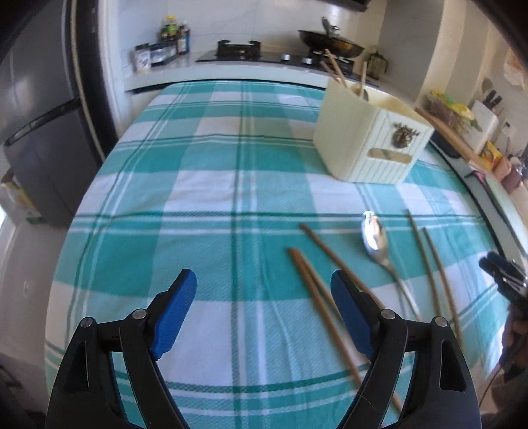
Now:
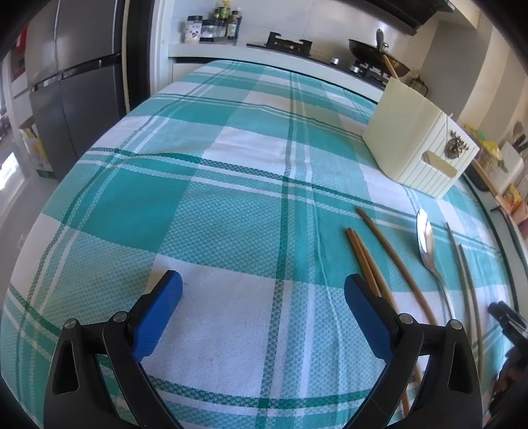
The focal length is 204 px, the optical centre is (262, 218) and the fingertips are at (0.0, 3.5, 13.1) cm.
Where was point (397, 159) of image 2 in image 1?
[344, 161]
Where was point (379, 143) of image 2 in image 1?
[325, 147]
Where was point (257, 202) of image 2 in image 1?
[211, 242]
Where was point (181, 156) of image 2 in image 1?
[148, 213]
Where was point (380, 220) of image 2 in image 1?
[326, 229]
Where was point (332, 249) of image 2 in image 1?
[276, 269]
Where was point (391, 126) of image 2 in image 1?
[333, 130]
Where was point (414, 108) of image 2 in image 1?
[351, 112]
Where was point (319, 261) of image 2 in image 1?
[265, 282]
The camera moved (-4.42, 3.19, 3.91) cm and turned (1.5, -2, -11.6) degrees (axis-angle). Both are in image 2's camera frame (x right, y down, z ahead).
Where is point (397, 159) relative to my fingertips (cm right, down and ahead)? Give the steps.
Same point in image 1: (344, 161)
Lens distortion: too large to triangulate
Depth by eye ≈ 21.9 cm
Right of the camera ≈ 17.9 cm
Down from the camera ≈ -7.8 cm
From the fingertips = (right, down, depth) - fingertips = (17.9, -7.8, 21.9) - (0.0, 3.5, 13.1) = (17.9, -11.3, 8.8) cm
Is that point where the fingertips would close? no
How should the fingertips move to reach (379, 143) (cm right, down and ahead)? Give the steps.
Same point in image 1: (325, 147)
Lens distortion: too large to triangulate
Depth by eye ≈ 25.2 cm
Right of the camera ≈ 17.3 cm
Down from the camera ≈ -11.2 cm
From the fingertips = (right, down, depth) - fingertips = (17.3, -11.2, 25.2) - (0.0, 3.5, 13.1) = (17.3, -14.7, 12.1) cm
Is that point where the fingertips would close? no
